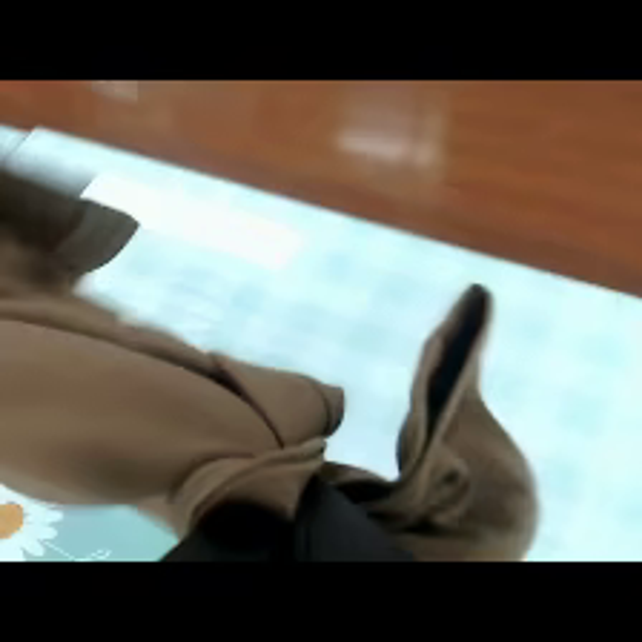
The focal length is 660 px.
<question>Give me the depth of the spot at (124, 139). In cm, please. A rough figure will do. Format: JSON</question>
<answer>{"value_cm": 98}</answer>
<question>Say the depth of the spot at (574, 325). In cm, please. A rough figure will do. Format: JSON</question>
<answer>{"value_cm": 70}</answer>
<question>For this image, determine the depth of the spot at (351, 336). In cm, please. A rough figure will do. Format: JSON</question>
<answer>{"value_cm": 74}</answer>
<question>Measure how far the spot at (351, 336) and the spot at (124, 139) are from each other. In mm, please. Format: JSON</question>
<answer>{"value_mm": 500}</answer>
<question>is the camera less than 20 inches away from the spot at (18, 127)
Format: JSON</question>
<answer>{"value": false}</answer>
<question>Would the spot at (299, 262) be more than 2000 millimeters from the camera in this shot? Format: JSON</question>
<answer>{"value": false}</answer>
